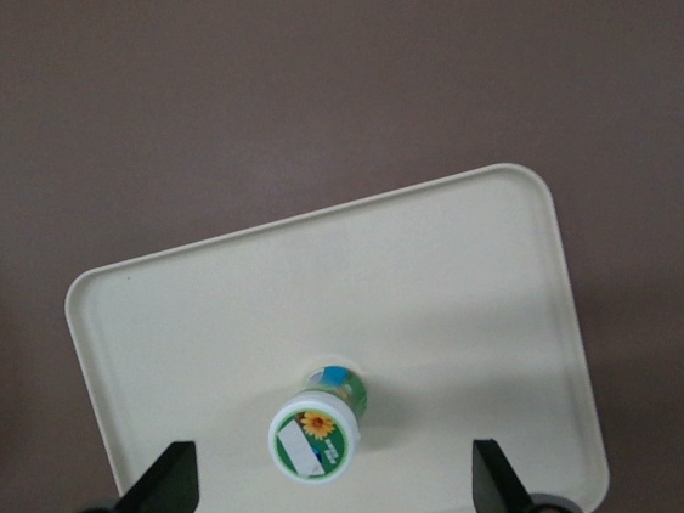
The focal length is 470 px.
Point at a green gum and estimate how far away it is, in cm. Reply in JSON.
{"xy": [317, 435], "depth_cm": 28.3}
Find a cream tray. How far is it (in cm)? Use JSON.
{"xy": [458, 294], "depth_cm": 34.7}
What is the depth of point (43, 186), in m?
0.375
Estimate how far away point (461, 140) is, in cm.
33.7
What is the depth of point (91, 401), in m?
0.389
